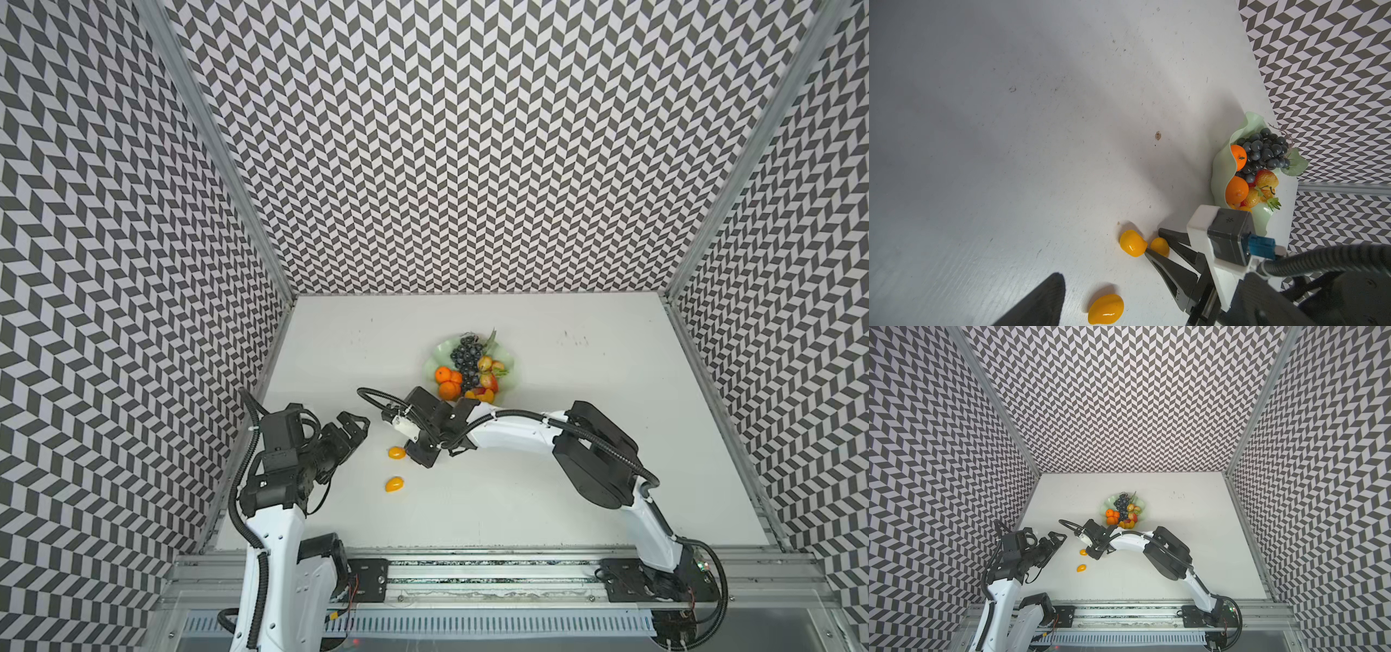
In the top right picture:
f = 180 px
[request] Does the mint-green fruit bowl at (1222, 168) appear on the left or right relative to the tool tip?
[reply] Hmm, right.
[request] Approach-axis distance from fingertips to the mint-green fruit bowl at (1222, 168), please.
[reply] 207 millimetres more.
